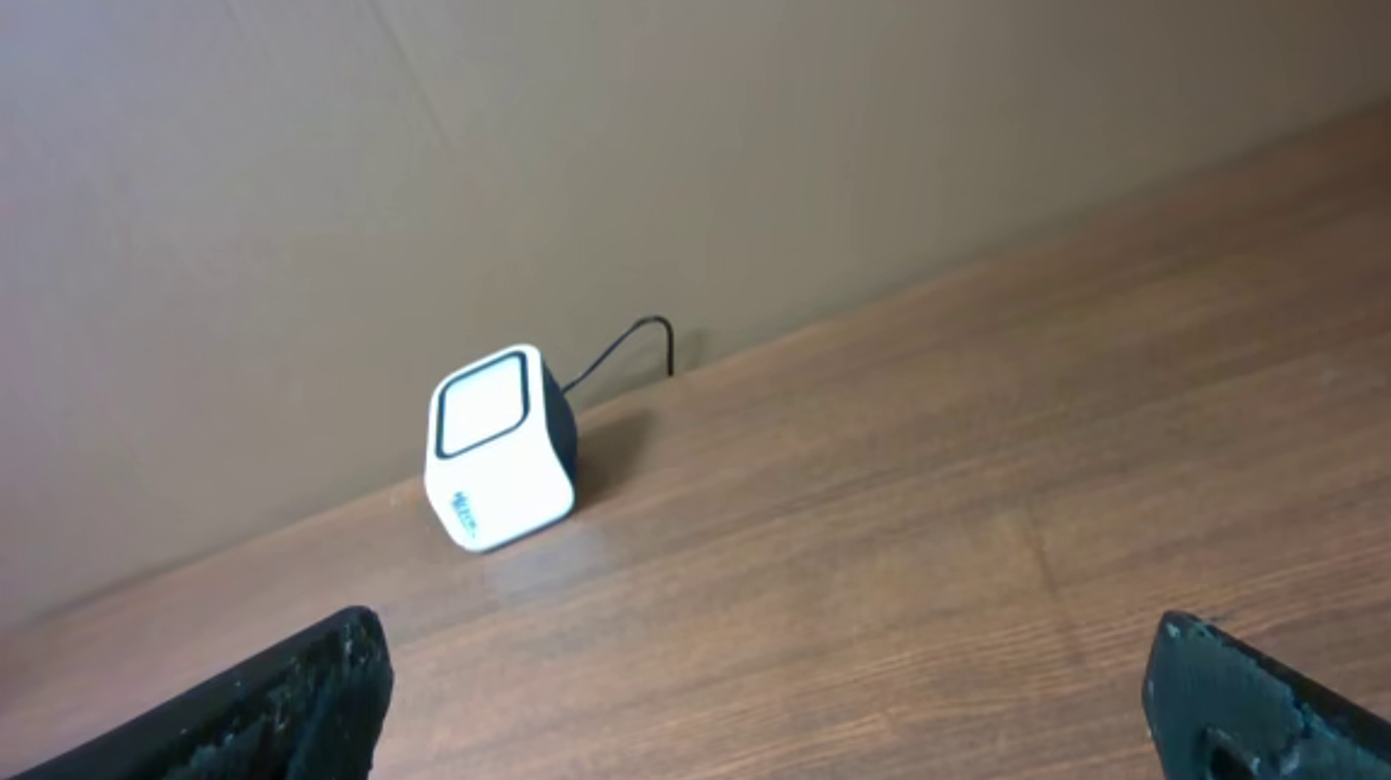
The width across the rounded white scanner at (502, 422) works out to 10 centimetres.
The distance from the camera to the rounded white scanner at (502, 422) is 52 centimetres.
